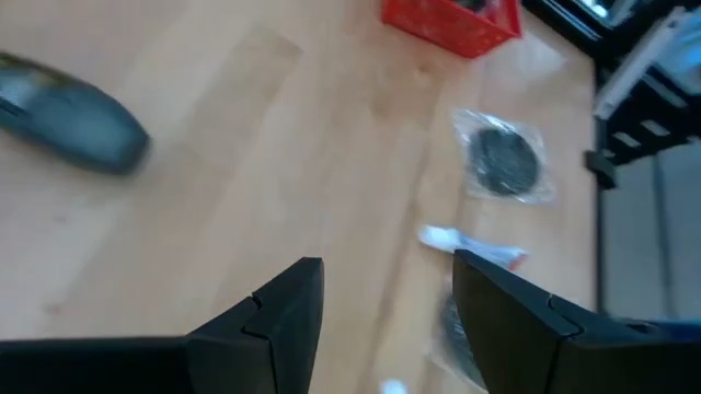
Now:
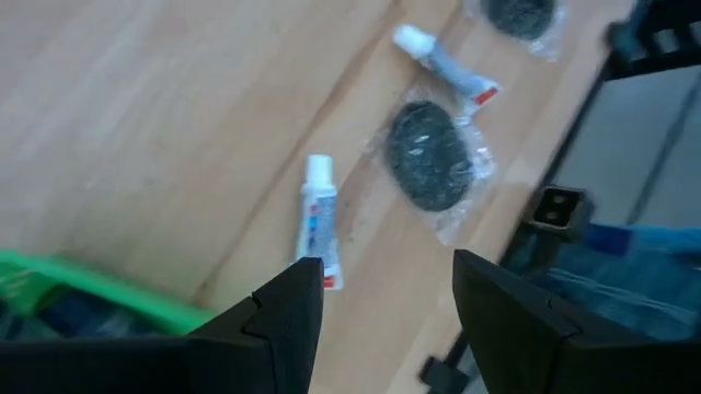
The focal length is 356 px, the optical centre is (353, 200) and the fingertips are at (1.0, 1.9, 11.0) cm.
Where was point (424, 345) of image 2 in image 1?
out of view
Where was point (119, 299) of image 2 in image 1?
out of view
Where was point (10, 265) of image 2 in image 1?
out of view
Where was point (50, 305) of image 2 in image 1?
out of view
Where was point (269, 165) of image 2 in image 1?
out of view
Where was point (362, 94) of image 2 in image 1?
[408, 301]
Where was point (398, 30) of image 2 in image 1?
[421, 231]
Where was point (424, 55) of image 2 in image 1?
[451, 246]
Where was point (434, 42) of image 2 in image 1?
[456, 233]
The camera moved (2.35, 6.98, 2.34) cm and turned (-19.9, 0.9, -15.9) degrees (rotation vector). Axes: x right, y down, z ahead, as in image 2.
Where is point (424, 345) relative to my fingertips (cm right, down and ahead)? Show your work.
Same point in image 1: out of view, so can't triangulate
Depth ≈ 32.8 cm
Right of the camera = (x − centre x) × depth ÷ focal length = (424 − 353) × 32.8 ÷ 356 = 6.5 cm
Down from the camera = (y − centre y) × depth ÷ focal length = (345 − 200) × 32.8 ÷ 356 = 13.4 cm
Offset = (right, down, depth) − fingertips = (6.5, 13.4, 32.8) − (1.0, 1.9, 11.0) = (5.5, 11.5, 21.8) cm
If I closed now, would that point be between the fingertips? no
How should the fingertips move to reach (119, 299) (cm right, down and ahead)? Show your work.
Same point in image 1: out of view, so can't triangulate
Depth ≈ 17.2 cm
Right of the camera = (x − centre x) × depth ÷ focal length = (119 − 353) × 17.2 ÷ 356 = -11.3 cm
Down from the camera = (y − centre y) × depth ÷ focal length = (299 − 200) × 17.2 ÷ 356 = 4.8 cm
Offset = (right, down, depth) − fingertips = (-11.3, 4.8, 17.2) − (1.0, 1.9, 11.0) = (-12.3, 2.9, 6.2) cm
If I closed now, would that point be between the fingertips? no
